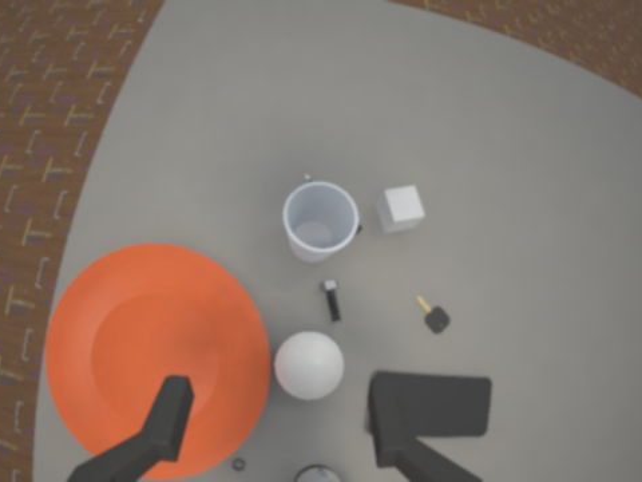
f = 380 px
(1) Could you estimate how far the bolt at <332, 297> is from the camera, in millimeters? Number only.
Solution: 403
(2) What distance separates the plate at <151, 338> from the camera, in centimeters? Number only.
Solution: 37.0
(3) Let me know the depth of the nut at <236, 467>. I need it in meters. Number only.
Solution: 0.339
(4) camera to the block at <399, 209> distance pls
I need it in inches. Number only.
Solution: 16.5
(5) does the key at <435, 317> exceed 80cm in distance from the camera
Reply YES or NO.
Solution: NO
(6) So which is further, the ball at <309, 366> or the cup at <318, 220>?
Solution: cup
